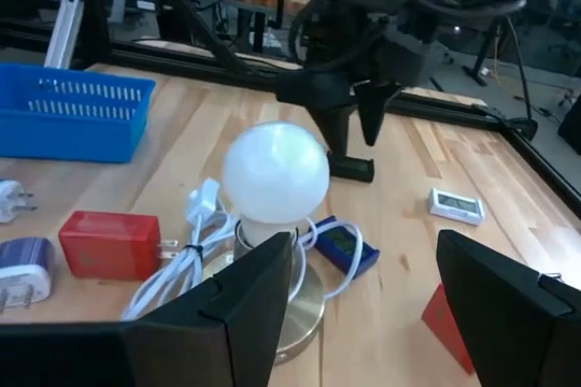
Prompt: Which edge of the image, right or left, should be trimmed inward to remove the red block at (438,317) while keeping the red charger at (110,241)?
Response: right

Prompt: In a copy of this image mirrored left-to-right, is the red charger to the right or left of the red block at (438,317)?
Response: right

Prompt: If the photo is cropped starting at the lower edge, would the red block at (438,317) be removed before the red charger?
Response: yes

